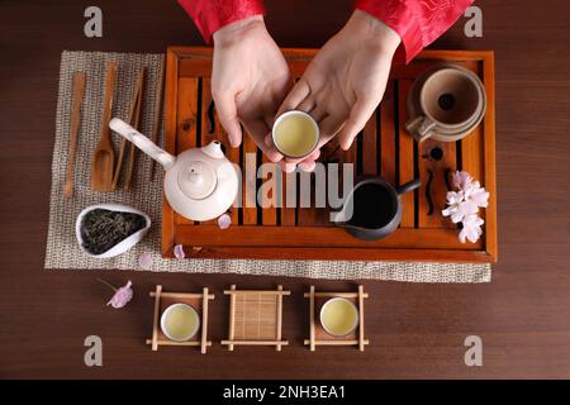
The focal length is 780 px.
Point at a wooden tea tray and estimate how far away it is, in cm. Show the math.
Pixel: (367, 161)
Endpoints: (165, 146), (494, 181)
Size in pixels = √((494 - 165)² + (181 - 146)²) = 331 px
Physical size ≈ 42.8 cm
Distance = focal length · physical size / size in pixels = 780 · 42.8 / 331 = 100.9 cm
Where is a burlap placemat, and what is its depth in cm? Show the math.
Pixel: (152, 191)
Endpoints: (57, 142), (487, 279)
Size in pixels = √((487 - 57)² + (279 - 142)²) = 451 px
Physical size ≈ 61.2 cm
Distance = focal length · physical size / size in pixels = 780 · 61.2 / 451 = 105.8 cm
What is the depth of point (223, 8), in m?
0.94
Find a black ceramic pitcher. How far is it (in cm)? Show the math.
Pixel: (373, 208)
Endpoints: (342, 227), (418, 180)
Size in pixels = √((418 - 342)² + (227 - 180)²) = 89 px
Physical size ≈ 11.1 cm
Distance = focal length · physical size / size in pixels = 780 · 11.1 / 89 = 97.3 cm
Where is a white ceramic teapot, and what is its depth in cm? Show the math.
Pixel: (190, 175)
Endpoints: (110, 120), (231, 204)
Size in pixels = √((231 - 110)² + (204 - 120)²) = 147 px
Physical size ≈ 17.6 cm
Distance = focal length · physical size / size in pixels = 780 · 17.6 / 147 = 93.4 cm
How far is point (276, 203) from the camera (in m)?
1.00
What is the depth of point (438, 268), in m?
1.06
